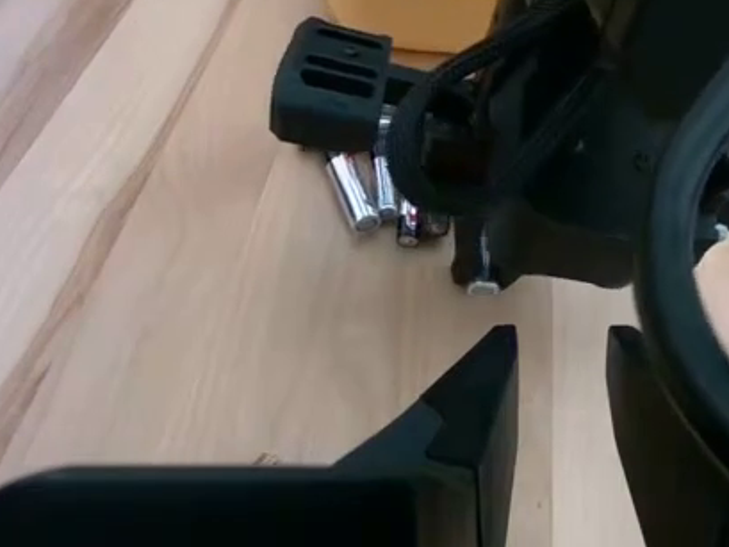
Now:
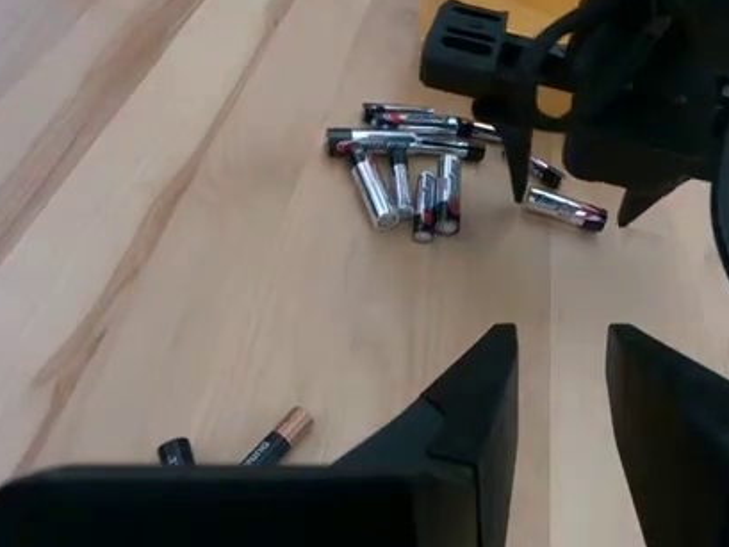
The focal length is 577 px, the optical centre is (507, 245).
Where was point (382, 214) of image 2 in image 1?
[360, 217]
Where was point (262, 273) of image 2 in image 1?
[227, 291]
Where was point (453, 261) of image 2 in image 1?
[442, 266]
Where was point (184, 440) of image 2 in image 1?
hidden
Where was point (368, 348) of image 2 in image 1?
[347, 373]
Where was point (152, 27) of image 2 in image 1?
[98, 3]
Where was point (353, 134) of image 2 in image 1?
hidden
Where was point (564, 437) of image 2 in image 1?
[567, 465]
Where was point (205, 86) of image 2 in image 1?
[160, 71]
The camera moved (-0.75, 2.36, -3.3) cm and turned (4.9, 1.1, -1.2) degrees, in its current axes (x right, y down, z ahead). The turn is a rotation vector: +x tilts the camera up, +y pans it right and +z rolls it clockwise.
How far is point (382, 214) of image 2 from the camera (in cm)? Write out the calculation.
In image 1: (360, 217)
Lens distortion: small
Without the rotation = (360, 217) rotated by (-4.9, -1.1, 1.2) degrees = (348, 263)
Disparity in y = 263 - 214 = 49 px
Pixels from centre = 263 - 245 = 18 px
Depth = (focal length * move down - pixels from centre * move ahead) / disparity = (577 * 2.36 - 18 * (-3.3)) / 49 = (1361.72 - (-59.4)) / 49 = 1421.12 / 49 = 29.0 cm
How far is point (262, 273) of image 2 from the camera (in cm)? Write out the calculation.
In image 1: (227, 291)
Lens distortion: small
Without the rotation = (227, 291) rotated by (-4.9, -1.1, 1.2) degrees = (209, 336)
Disparity in y = 336 - 273 = 63 px
Pixels from centre = 336 - 245 = 91 px
Depth = (focal length * move down - pixels from centre * move ahead) / disparity = (577 * 2.36 - 91 * (-3.3)) / 63 = (1361.72 - (-300.3)) / 63 = 1662.02 / 63 = 26.4 cm
